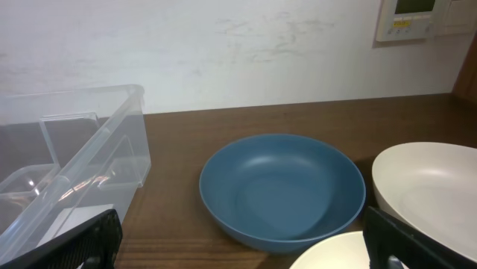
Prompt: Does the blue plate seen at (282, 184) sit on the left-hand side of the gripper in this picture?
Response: no

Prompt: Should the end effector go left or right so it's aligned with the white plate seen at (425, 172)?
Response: right

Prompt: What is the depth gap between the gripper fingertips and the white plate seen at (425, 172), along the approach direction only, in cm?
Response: 21.6 centimetres

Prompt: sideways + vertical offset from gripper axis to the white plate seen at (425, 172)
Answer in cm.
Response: right: 26.6 centimetres and down: 11.9 centimetres

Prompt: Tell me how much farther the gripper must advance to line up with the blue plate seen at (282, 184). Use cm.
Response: 21.7 centimetres

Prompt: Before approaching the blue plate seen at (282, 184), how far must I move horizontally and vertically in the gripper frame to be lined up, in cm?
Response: right: 6.5 centimetres and down: 14.1 centimetres

